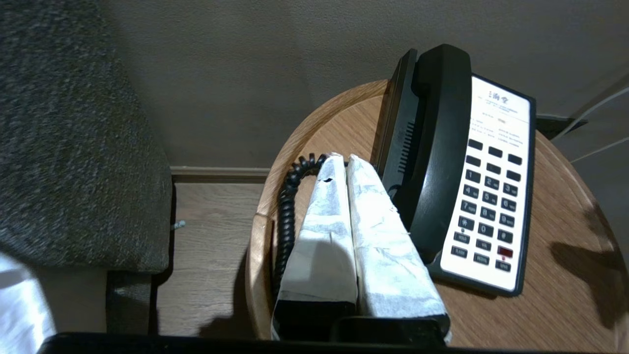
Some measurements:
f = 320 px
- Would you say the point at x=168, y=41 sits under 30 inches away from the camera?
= yes
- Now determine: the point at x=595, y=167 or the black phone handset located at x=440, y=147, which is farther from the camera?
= point at x=595, y=167
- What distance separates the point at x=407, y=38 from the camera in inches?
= 17
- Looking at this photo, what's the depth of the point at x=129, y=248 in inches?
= 17
